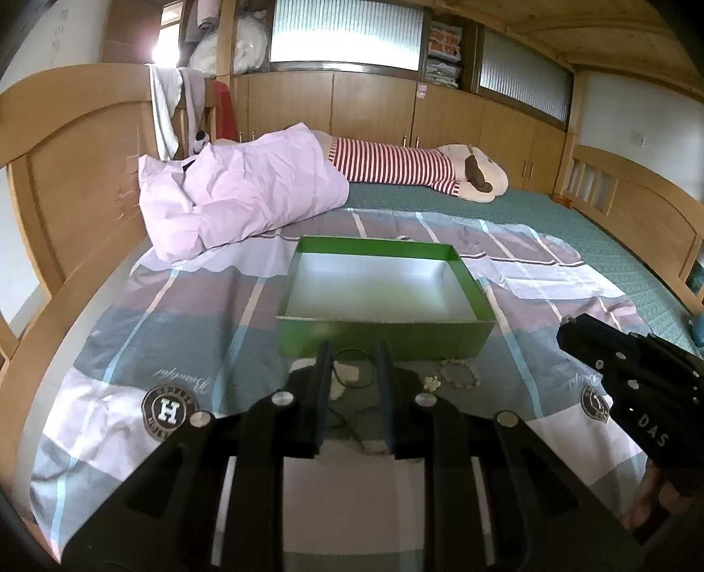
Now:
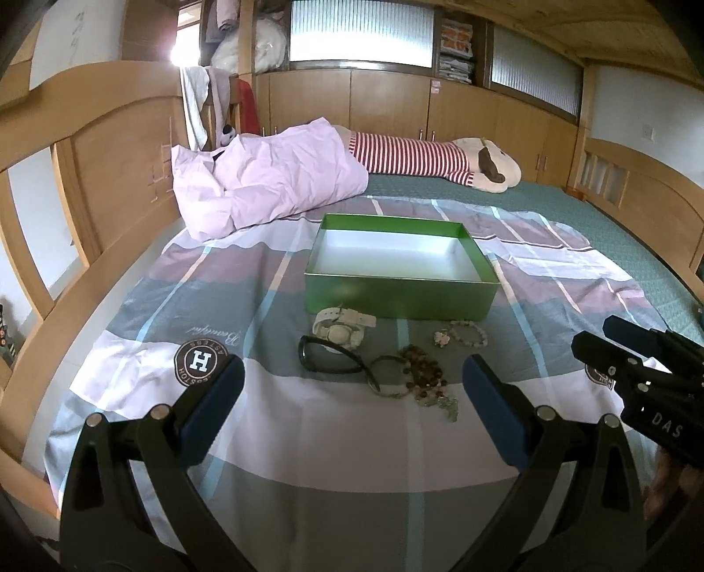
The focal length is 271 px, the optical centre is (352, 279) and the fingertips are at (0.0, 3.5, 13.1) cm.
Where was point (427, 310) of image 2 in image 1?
[414, 349]
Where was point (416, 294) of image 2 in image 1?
[403, 337]
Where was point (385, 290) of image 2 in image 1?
[368, 330]
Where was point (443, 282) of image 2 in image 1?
[433, 324]
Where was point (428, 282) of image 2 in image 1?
[416, 324]
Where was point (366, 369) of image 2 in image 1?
[350, 426]
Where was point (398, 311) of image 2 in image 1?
[383, 351]
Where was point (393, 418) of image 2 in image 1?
[380, 476]
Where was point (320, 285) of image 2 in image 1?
[295, 325]
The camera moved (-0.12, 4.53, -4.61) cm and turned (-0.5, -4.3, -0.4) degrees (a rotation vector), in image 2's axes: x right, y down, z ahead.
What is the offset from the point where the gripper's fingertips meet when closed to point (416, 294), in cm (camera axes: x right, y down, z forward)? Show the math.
Same point in image 1: (403, 337)
Lens distortion: small
With the camera's turn undone = (403, 337) rotated by (0.5, 4.3, 0.4) degrees = (424, 336)
Parallax in y = 336 − 294 = 42 px
Pixels from centre = 336 − 279 = 57 px
Depth = (focal length × move down − pixels from centre × move ahead) / parallax = (271 × 4.53 − 57 × (-4.61)) / 42 = (1227.63 − (-262.77)) / 42 = 1490.4 / 42 = 35.5 cm
Right of the camera ≈ 8.6 cm
Down from the camera ≈ 2.0 cm
Offset = (right, down, depth) − fingertips = (8.6, 2.0, 35.5) − (0.0, 3.5, 13.1) = (8.6, -1.5, 22.4) cm
If I closed now, would that point be between the fingertips? no
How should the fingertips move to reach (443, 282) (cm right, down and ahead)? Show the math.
Same point in image 1: (433, 324)
Lens distortion: small
With the camera's turn undone = (433, 324) rotated by (0.5, 4.3, 0.4) degrees = (455, 323)
Parallax in y = 323 − 282 = 41 px
Pixels from centre = 323 − 279 = 44 px
Depth = (focal length × move down − pixels from centre × move ahead) / parallax = (271 × 4.53 − 44 × (-4.61)) / 41 = (1227.63 − (-202.84)) / 41 = 1430.47 / 41 = 34.9 cm
Right of the camera ≈ 12.3 cm
Down from the camera ≈ 0.4 cm
Offset = (right, down, depth) − fingertips = (12.3, 0.4, 34.9) − (0.0, 3.5, 13.1) = (12.3, -3.1, 21.8) cm
If I closed now, would that point be between the fingertips? no
